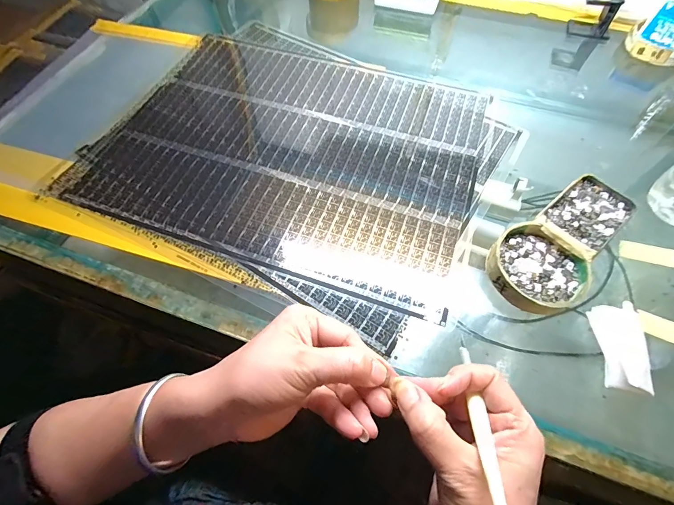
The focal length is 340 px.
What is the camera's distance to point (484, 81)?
695 mm

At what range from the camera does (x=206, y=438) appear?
216 millimetres

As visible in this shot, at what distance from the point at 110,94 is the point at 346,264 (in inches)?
21.04

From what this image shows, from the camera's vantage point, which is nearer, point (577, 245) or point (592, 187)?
point (577, 245)

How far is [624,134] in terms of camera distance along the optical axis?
646mm

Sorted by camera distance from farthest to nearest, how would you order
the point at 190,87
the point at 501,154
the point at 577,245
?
the point at 190,87, the point at 501,154, the point at 577,245

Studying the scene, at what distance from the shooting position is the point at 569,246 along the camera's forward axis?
1.019 ft

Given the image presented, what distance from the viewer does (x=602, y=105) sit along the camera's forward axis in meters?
0.65

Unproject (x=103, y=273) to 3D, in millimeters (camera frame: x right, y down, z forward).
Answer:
(-227, 20, 328)

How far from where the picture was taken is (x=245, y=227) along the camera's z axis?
347 mm

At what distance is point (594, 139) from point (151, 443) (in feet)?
2.70

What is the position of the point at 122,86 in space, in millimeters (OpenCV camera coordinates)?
(-366, -283, 576)

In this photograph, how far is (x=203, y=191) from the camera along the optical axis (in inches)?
14.57

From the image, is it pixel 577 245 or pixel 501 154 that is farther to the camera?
pixel 501 154

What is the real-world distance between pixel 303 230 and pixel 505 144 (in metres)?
0.26

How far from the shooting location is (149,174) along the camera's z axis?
38.4 centimetres

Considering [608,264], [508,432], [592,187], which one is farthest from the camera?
[608,264]

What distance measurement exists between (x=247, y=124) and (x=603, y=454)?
18.46 inches

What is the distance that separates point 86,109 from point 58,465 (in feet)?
1.76

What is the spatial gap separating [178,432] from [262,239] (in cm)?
18.0

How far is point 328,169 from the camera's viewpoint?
38.2cm

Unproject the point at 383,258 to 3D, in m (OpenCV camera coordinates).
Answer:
(0.045, 0.006, 0.327)

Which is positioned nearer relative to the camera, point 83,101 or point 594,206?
point 594,206
